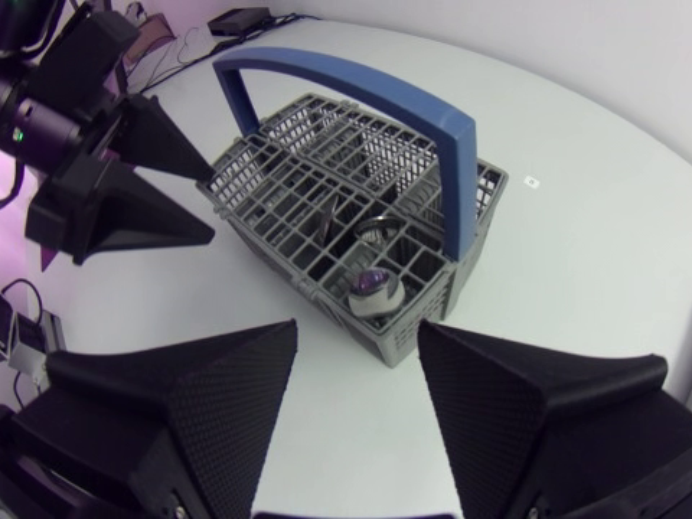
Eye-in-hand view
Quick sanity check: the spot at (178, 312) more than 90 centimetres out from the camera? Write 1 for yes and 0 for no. 0
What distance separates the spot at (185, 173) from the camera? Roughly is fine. 22 centimetres
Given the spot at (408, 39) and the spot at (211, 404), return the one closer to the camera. the spot at (211, 404)
